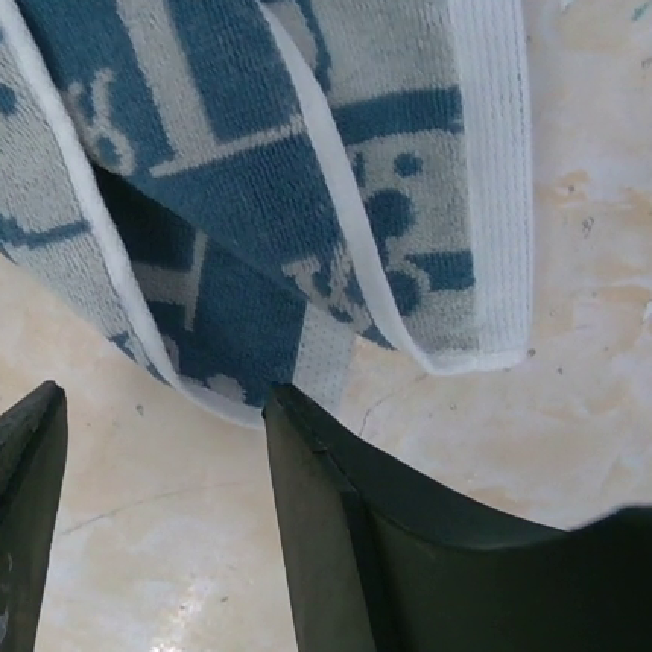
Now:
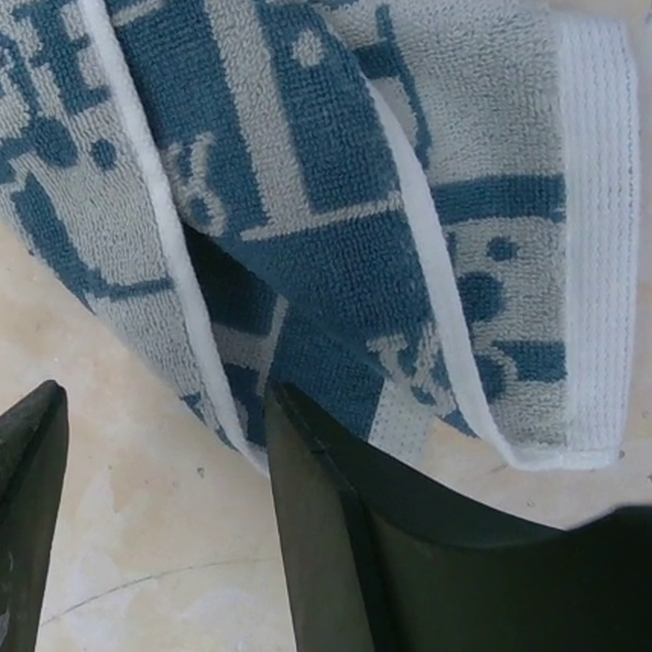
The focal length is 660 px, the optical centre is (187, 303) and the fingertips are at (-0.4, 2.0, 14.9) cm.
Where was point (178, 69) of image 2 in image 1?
[69, 4]
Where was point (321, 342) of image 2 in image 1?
[243, 272]
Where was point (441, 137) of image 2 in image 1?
[340, 57]
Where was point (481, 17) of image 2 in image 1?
out of view
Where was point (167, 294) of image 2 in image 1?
[84, 236]
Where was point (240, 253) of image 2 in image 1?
[153, 189]
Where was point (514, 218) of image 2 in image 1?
[416, 133]
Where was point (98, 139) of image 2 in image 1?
out of view
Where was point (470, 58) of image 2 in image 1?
out of view
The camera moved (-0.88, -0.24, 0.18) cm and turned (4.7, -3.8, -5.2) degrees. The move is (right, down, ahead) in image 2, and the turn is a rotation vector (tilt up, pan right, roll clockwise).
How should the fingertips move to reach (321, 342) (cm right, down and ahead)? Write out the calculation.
Match in image 1: (243, 272)
Lens distortion: small
Corrected for the turn = (243, 272) rotated by (-4.7, 3.8, 5.2) degrees = (287, 333)
Disparity in x = 287 − 321 = -34 px
Pixels from centre = 287 − 187 = 100 px
Depth = (focal length × move right − pixels from centre × move ahead) ÷ disparity = (660 × (-0.88) − 100 × 0.18) ÷ (-34) = (-580.8 − 18) ÷ (-34) = -598.8 ÷ (-34) = 17.6 cm
Right of the camera = (x − centre x) × depth ÷ focal length = (321 − 187) × 17.6 ÷ 660 = 3.6 cm
Down from the camera = (y − centre y) × depth ÷ focal length = (342 − 303) × 17.6 ÷ 660 = 1.0 cm
Offset = (right, down, depth) − fingertips = (3.6, 1.0, 17.6) − (-0.4, 2.0, 14.9) = (4.0, -1.0, 2.7) cm
If I closed now, would that point be between the fingertips? no
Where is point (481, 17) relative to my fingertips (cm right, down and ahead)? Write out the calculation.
Match in image 1: out of view, so can't triangulate
Estimated depth ≈ 13.9 cm
Right of the camera = (x − centre x) × depth ÷ focal length = (481 − 187) × 13.9 ÷ 660 = 6.2 cm
Down from the camera = (y − centre y) × depth ÷ focal length = (17 − 303) × 13.9 ÷ 660 = -6.0 cm
Offset = (right, down, depth) − fingertips = (6.2, -6.0, 13.9) − (-0.4, 2.0, 14.9) = (6.6, -8.0, -1.0) cm
If I closed now, would that point be between the fingertips? no
